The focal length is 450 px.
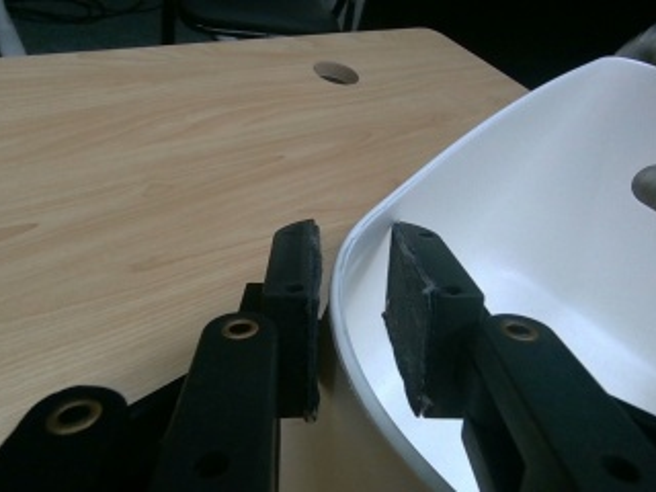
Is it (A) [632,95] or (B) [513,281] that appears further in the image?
(B) [513,281]

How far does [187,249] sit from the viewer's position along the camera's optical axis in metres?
0.264

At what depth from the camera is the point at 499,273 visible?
0.888 feet

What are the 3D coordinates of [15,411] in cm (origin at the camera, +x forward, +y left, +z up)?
(18.3, 13.3, -7.0)

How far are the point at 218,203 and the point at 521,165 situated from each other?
0.185m

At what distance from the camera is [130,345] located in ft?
0.705

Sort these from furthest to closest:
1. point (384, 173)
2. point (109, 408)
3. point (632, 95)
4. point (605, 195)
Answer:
point (384, 173)
point (605, 195)
point (632, 95)
point (109, 408)

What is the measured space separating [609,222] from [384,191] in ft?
0.502

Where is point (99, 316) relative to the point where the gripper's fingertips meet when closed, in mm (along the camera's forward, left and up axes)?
(107, 122, -28)

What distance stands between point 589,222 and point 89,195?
0.299 m

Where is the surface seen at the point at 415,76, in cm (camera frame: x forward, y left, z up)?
(51.7, -10.0, 19.5)

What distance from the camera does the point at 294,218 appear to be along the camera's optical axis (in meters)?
0.305

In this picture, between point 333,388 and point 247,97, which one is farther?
point 247,97

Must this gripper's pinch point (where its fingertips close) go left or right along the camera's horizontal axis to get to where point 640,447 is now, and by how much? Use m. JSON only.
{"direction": "right", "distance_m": 0.029}

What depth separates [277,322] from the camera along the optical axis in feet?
0.253

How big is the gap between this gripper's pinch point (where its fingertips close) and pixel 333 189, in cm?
22.9

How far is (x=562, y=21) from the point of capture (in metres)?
0.920

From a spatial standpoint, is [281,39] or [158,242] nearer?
[158,242]

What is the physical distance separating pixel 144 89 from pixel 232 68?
95 millimetres

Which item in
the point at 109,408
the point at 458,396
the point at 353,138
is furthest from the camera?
the point at 353,138

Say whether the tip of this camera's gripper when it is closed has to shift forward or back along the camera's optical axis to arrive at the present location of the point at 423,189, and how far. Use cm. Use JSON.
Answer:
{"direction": "forward", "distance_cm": 5.0}

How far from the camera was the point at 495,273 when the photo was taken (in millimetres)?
270

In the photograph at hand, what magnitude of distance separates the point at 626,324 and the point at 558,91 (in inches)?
5.65

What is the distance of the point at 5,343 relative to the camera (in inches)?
7.88

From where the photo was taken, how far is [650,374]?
0.254 meters

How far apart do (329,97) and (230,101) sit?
10.0 centimetres

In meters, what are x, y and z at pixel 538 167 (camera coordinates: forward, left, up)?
(0.238, -0.110, 0.042)
